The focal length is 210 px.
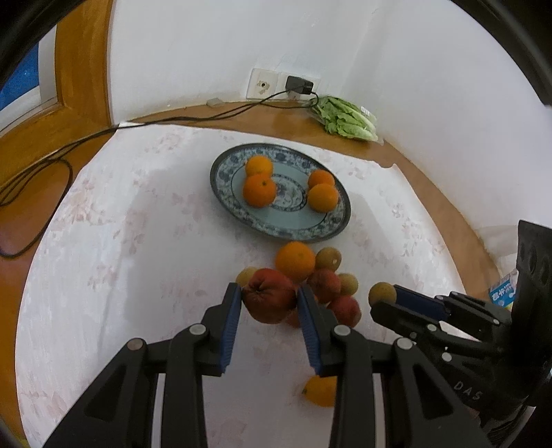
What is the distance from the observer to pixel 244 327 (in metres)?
0.155

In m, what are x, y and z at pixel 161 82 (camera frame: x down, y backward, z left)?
(-0.302, -0.297, 0.210)

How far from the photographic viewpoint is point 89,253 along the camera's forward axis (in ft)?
0.482

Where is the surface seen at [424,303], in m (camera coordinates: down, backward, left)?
(0.052, -0.126, -0.121)

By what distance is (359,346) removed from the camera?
6.7 cm

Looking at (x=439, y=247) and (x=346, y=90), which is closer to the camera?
(x=439, y=247)

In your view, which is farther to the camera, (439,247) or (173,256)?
(439,247)

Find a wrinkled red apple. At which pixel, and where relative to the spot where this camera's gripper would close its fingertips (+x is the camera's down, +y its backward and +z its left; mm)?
[270, 296], offset (-2, 22, -2)

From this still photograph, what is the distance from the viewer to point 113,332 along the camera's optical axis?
0.392ft

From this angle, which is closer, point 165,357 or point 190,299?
point 165,357

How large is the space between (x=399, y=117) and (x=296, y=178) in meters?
0.570

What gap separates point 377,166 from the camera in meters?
0.403

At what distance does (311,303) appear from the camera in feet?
0.321

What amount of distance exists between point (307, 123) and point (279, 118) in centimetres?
7.3

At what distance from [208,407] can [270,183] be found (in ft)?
0.692

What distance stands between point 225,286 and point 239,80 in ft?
1.573

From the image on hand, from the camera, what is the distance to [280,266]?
17.6 centimetres

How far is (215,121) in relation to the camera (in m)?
0.359
